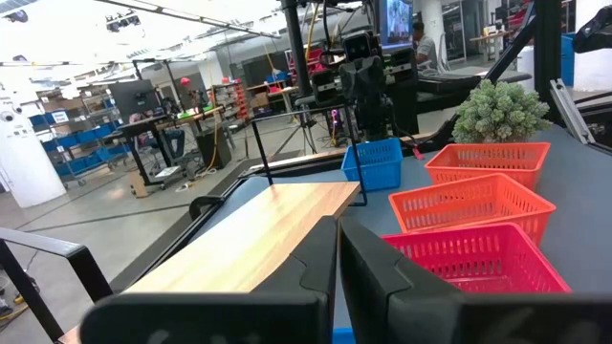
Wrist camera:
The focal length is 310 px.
Input: Which object has the greater depth, the point at (x=472, y=105) or the point at (x=185, y=220)?
Output: The point at (x=185, y=220)
Input: Estimate depth: the point at (x=565, y=204). (in inches) Round it.
Output: 19 inches
Input: Determine the distance from the point at (x=362, y=152) to the point at (x=472, y=105). (in inches) Round it.
Output: 10 inches
Input: Estimate the extra distance from the camera to the point at (x=362, y=152) compared with the point at (x=247, y=316). (in inches) Round it.
Output: 27 inches
